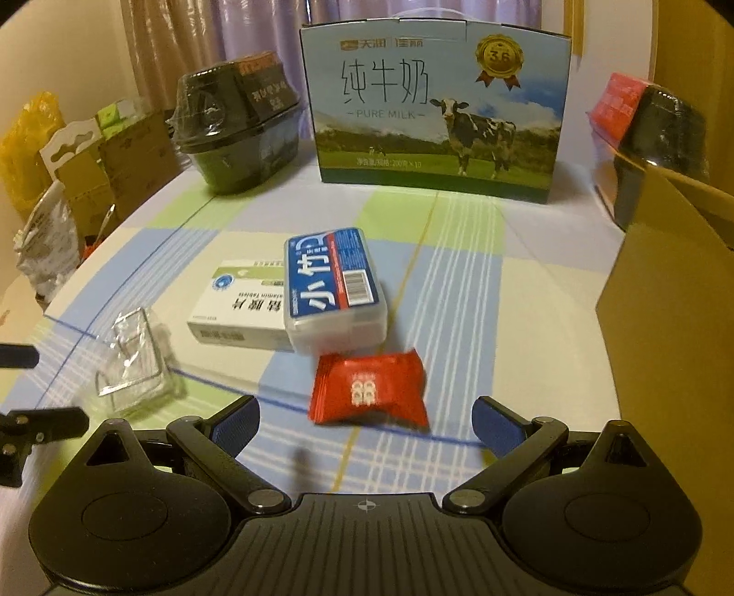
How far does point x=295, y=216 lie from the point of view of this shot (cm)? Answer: 35.4 centimeters.
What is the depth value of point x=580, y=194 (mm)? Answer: 366 millimeters.
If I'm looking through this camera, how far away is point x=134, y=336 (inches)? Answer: 8.5 inches.
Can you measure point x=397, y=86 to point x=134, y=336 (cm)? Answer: 33.3 centimeters.
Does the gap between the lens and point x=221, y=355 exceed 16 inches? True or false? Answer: False.
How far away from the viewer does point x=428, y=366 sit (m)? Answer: 0.216 meters.
